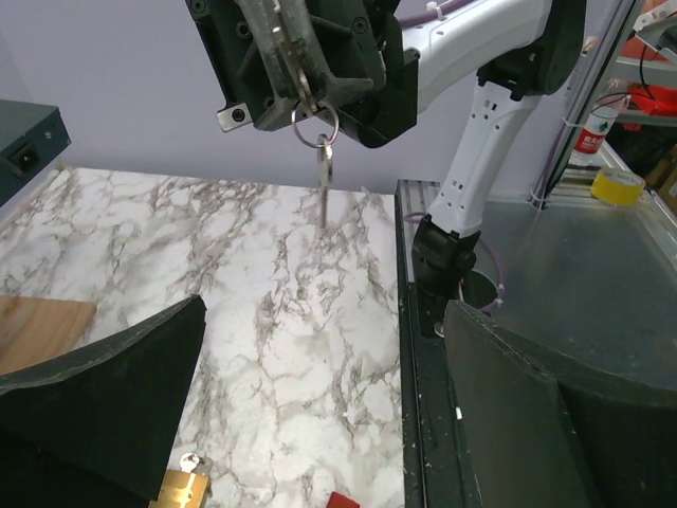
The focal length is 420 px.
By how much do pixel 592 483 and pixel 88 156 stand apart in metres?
1.06

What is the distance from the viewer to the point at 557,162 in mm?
817

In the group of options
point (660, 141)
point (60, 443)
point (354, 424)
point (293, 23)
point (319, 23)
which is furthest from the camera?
point (660, 141)

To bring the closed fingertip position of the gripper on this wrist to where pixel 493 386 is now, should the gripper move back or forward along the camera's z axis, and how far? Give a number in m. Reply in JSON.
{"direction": "back", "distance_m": 0.054}

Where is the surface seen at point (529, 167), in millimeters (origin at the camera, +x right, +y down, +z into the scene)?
(393, -191, 860)

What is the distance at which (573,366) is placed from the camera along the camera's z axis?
89 millimetres

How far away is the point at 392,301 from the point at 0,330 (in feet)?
1.88

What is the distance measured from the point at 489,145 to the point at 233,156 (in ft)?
1.89

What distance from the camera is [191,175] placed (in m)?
0.92

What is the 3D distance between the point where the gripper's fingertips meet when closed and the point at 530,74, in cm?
39.7

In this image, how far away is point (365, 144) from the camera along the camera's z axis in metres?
0.31

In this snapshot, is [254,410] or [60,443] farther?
[254,410]

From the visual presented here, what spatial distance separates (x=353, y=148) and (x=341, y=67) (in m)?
0.71

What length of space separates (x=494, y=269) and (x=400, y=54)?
20.90 inches

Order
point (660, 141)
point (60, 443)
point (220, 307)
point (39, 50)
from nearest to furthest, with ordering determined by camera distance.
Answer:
1. point (60, 443)
2. point (220, 307)
3. point (39, 50)
4. point (660, 141)

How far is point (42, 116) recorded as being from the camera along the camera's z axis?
41.6cm

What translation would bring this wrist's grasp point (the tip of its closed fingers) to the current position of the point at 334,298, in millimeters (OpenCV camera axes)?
(-4, 45, 519)

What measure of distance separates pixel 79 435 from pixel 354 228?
734 mm

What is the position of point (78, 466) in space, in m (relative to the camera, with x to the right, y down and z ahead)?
(-0.048, 0.038, 0.075)

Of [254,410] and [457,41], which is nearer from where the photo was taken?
[457,41]

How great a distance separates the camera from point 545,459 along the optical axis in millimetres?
71

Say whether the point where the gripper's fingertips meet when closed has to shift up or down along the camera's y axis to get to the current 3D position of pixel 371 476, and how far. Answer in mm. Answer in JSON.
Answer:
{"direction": "down", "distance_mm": 235}

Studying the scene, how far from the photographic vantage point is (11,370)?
0.53 m

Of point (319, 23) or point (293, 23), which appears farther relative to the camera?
point (319, 23)

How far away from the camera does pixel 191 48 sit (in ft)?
2.44

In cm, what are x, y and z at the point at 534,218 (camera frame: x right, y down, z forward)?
(40.0, -8.4, 85.4)

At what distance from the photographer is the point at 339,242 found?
767mm
